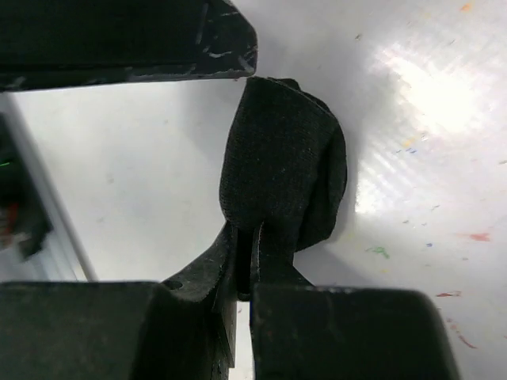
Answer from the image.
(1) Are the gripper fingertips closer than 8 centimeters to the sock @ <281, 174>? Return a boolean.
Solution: true
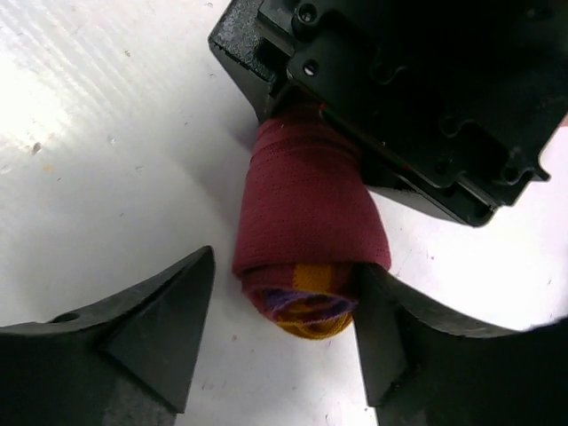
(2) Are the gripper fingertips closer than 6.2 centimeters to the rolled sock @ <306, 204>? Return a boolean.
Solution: true
